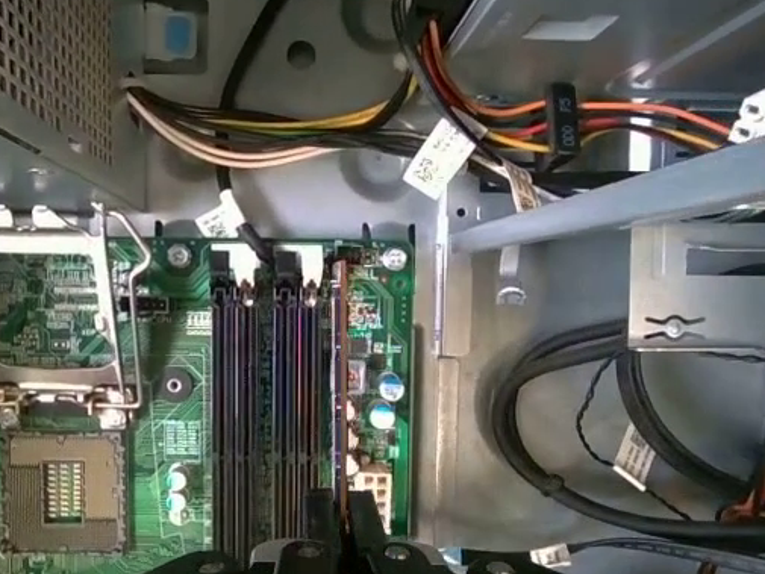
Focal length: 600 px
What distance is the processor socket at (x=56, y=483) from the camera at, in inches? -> 7.9 inches
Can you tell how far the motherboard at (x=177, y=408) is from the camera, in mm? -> 202 millimeters
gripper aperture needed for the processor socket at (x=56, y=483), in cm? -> 4.0 centimeters
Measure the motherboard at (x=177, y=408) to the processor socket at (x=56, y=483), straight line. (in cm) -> 4.8 centimeters
